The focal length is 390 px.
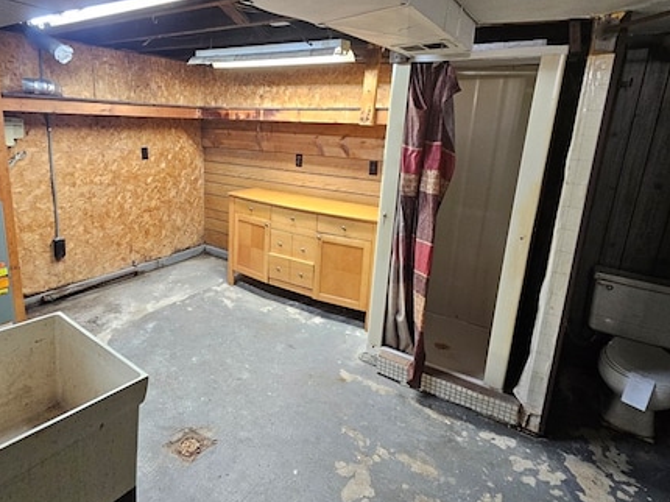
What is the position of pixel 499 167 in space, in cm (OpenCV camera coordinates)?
(112, -61, 295)

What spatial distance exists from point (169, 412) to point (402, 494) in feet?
4.04

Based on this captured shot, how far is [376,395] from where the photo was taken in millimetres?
2556

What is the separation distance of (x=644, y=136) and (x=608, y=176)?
0.92 ft

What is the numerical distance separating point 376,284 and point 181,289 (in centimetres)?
198

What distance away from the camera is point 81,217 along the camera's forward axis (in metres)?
3.25

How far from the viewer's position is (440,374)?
2617mm

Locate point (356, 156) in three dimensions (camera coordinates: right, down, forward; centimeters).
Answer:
(16, -86, 353)

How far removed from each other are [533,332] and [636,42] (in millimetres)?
1779

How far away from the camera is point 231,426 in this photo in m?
2.14

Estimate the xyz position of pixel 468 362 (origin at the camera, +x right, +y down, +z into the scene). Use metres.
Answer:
(0.82, 0.69, 2.81)

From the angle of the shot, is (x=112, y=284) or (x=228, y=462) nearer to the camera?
(x=228, y=462)

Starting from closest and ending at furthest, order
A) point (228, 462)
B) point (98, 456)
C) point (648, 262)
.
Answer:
1. point (98, 456)
2. point (228, 462)
3. point (648, 262)

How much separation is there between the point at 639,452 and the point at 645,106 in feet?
6.18

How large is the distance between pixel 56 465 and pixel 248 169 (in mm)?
3546

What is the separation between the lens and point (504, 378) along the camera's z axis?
2.49 metres

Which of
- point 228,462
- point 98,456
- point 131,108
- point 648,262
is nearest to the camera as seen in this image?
point 98,456

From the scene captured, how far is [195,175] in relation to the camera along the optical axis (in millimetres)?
4296

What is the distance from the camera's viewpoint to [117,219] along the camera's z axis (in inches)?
140

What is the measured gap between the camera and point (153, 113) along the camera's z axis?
344 cm

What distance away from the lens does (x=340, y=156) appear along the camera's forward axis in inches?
142

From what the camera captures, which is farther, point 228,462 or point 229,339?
point 229,339
